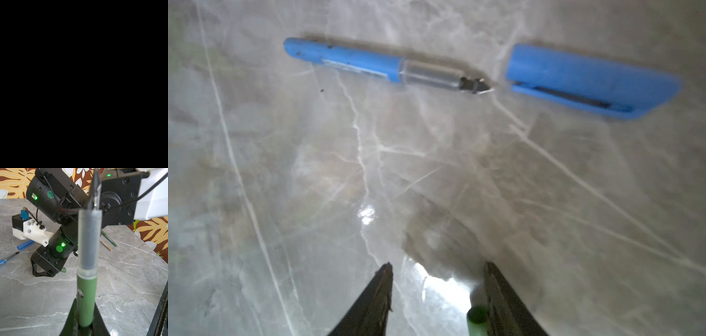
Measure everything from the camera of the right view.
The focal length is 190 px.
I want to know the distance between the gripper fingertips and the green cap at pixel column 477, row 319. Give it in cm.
~3.1 centimetres
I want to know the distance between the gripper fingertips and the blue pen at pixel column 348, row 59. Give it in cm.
~11.4 centimetres
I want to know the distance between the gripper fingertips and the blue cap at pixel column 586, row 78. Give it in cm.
~10.3 centimetres
